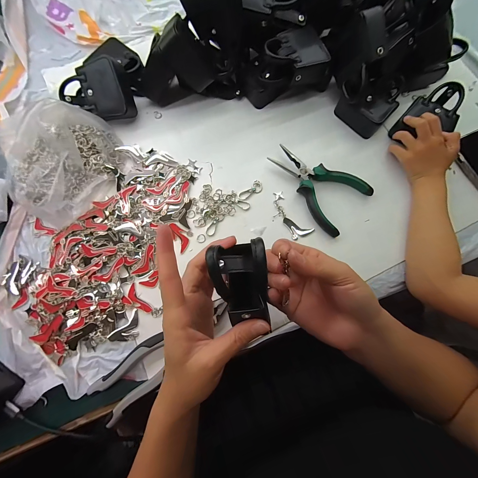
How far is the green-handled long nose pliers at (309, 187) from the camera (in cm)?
34.3
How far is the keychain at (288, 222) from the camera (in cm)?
33.9
